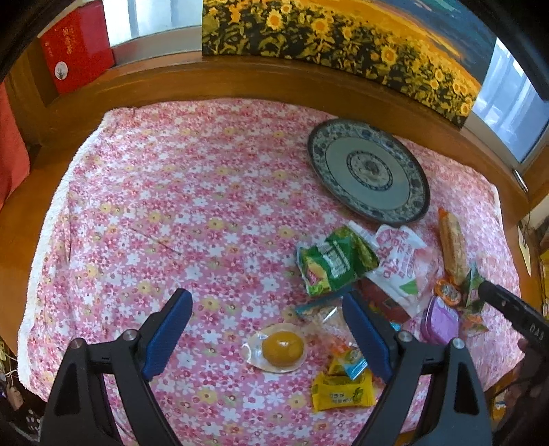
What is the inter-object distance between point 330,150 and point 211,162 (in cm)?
14.6

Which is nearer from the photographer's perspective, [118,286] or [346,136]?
[118,286]

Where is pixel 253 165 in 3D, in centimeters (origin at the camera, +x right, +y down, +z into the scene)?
(-1.3, -7.3, 21.7)

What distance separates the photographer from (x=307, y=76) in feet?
0.71

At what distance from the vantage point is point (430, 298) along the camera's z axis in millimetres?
163

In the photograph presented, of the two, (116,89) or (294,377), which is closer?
(294,377)

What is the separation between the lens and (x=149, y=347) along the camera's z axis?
0.06 m

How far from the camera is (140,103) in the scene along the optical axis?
0.787 ft

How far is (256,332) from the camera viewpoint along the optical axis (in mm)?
141

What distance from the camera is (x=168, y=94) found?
23.6cm

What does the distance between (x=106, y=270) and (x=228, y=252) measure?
0.11 metres

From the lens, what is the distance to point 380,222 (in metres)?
0.19

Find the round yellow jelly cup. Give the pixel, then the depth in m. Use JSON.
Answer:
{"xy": [282, 347], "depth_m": 0.127}

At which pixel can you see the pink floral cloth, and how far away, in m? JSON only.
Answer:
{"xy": [192, 192], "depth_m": 0.192}

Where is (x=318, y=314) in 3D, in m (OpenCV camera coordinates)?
(0.037, 0.057, 0.137)

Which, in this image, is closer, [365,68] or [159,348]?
[159,348]

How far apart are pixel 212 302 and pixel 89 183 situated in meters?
0.20

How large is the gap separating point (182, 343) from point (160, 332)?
2.69 inches

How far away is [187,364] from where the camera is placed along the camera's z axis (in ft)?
0.39
